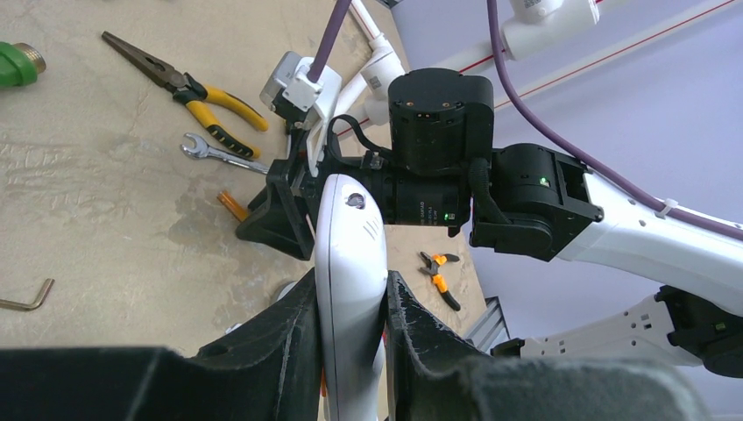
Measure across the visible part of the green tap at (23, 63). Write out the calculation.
True size ≈ 2.7 cm
Edges: (23, 44), (23, 85)
Size in the image = 85 − 44 = 41 px
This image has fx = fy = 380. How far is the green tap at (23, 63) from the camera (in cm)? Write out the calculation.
Depth = focal length × true size / size in the image = 380 × 2.7 / 41 = 25.0 cm
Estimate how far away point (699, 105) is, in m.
0.625
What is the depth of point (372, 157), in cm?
30.2
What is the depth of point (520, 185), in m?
0.259
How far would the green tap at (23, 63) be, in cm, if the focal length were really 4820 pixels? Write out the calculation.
Depth = focal length × true size / size in the image = 4820 × 2.7 / 41 = 317.4 cm
